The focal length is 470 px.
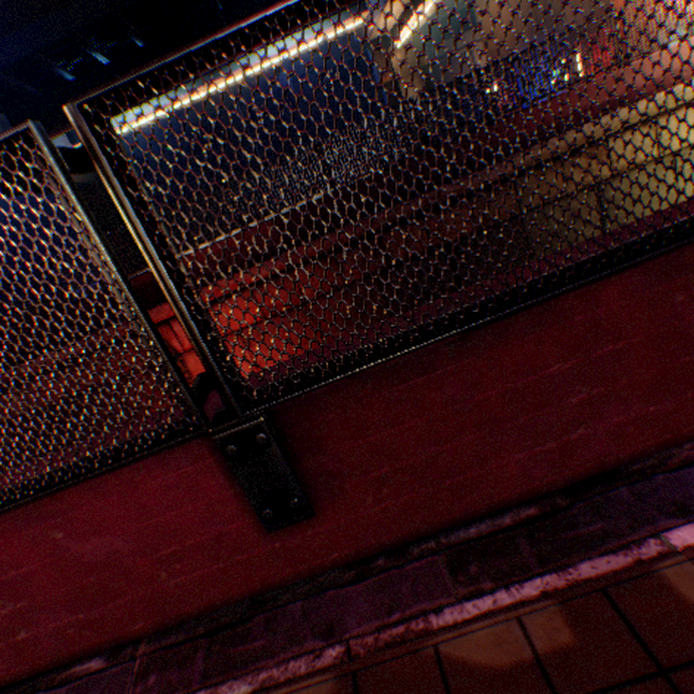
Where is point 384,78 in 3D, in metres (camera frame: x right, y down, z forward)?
(2.32, -17.15, 30.65)

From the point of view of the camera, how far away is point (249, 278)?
39.9 ft

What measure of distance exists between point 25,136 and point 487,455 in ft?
7.14

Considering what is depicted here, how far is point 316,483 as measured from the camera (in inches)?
86.0

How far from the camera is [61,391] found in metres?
12.9

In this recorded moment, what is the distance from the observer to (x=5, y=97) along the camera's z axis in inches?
782

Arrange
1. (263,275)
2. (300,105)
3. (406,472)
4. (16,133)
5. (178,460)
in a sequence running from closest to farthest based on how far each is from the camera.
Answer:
(16,133) < (178,460) < (406,472) < (263,275) < (300,105)

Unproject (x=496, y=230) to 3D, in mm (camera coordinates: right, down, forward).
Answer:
(3875, -3043, 12584)

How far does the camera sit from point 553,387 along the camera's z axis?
83.9 inches

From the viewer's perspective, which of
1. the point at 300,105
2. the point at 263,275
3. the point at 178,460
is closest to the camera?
the point at 178,460

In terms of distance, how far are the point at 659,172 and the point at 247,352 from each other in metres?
11.7

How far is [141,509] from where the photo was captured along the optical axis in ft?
7.03

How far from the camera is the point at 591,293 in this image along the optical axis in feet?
6.55

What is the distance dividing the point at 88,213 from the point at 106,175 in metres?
0.20

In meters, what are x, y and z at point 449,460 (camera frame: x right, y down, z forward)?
(0.47, 0.54, 2.21)

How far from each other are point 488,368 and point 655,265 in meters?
0.77

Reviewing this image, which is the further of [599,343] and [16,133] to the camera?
[599,343]

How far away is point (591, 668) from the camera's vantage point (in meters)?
1.63

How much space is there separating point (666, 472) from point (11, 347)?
14.9 m

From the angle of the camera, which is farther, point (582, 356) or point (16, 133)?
point (582, 356)

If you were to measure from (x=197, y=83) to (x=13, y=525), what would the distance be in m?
28.6

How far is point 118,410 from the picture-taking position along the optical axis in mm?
13244

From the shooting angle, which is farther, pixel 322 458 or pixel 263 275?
pixel 263 275
